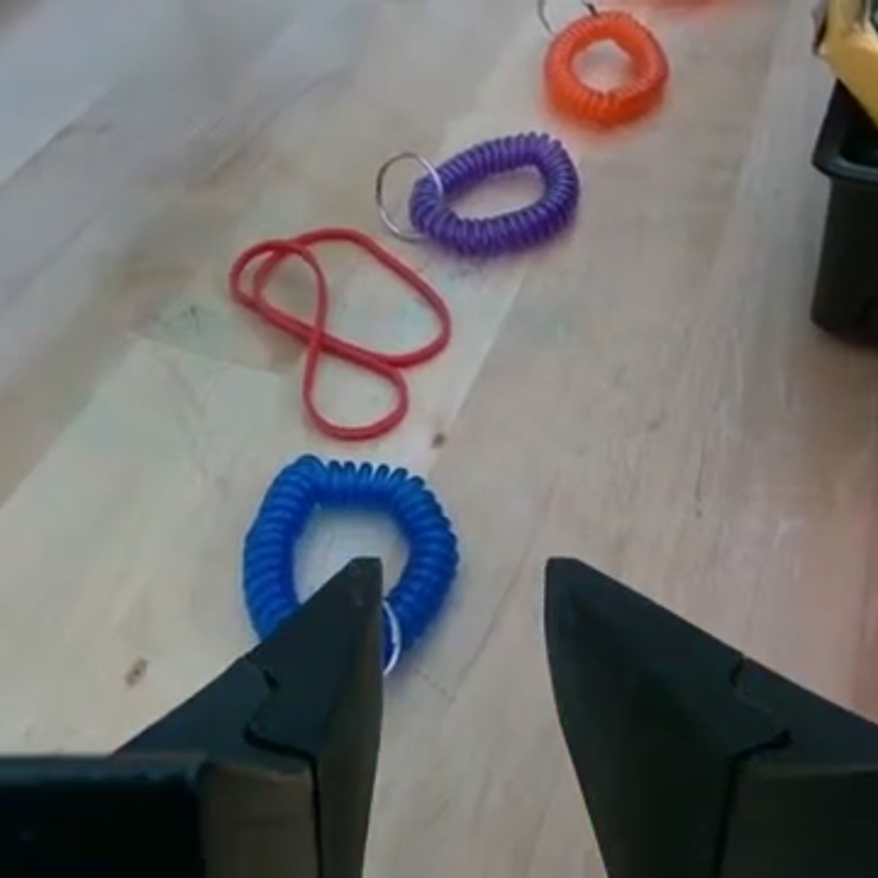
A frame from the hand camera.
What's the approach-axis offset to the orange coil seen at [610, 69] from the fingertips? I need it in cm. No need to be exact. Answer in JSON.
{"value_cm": 21}
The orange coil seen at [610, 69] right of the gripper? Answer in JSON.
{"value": true}
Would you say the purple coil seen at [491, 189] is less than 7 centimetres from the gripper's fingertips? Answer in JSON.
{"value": false}
